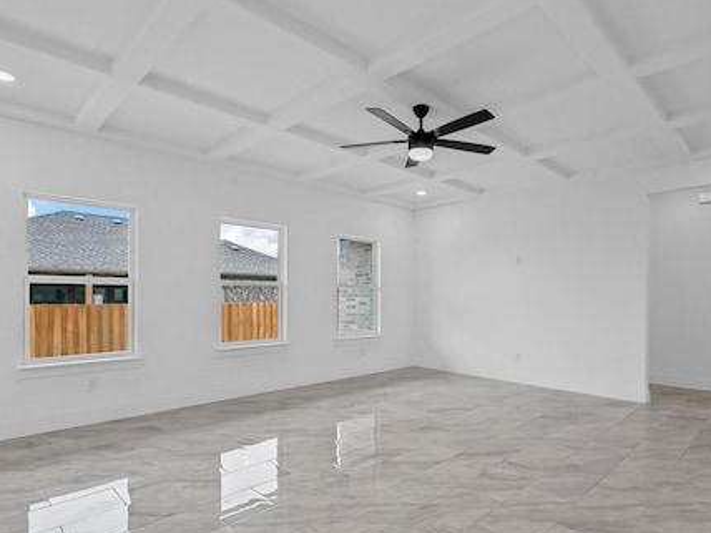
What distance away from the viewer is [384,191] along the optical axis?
23.8 ft

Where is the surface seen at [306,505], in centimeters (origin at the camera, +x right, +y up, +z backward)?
(-30, -151, -291)

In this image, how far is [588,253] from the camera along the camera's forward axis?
6248 mm

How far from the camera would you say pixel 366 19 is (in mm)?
2983

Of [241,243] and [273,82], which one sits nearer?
[273,82]

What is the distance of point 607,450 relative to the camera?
12.5ft

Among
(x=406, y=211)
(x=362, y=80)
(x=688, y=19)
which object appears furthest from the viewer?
(x=406, y=211)

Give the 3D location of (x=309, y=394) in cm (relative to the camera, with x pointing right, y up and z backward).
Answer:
(-59, -169, -618)

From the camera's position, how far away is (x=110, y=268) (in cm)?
519

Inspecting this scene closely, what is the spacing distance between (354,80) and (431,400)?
3839mm

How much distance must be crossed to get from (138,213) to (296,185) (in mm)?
2174

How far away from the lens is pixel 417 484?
3.22m

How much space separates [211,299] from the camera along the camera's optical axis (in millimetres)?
5862

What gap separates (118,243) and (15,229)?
922 millimetres

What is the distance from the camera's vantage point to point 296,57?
344cm

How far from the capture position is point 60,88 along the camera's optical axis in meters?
4.08

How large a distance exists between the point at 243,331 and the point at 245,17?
4.17 meters

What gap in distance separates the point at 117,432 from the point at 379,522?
306 cm

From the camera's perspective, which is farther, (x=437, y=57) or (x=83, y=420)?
(x=83, y=420)

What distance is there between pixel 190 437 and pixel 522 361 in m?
4.72

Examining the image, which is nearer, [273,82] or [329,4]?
[329,4]

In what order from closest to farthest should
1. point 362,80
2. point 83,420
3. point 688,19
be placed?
point 688,19, point 362,80, point 83,420

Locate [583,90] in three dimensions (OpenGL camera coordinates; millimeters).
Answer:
(1807, 1379, -3714)
